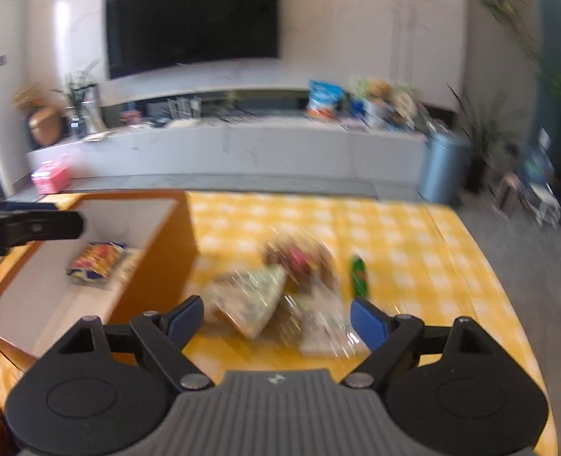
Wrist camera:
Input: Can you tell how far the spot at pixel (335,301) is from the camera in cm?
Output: 34.3 cm
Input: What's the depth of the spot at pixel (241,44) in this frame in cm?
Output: 132.3 cm
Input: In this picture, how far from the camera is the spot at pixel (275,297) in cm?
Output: 29.8 cm
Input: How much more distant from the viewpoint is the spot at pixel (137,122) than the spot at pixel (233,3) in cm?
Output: 53.5 cm
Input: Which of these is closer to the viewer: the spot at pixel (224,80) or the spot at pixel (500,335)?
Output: the spot at pixel (500,335)
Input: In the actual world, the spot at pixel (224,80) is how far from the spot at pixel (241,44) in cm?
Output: 28.4 cm
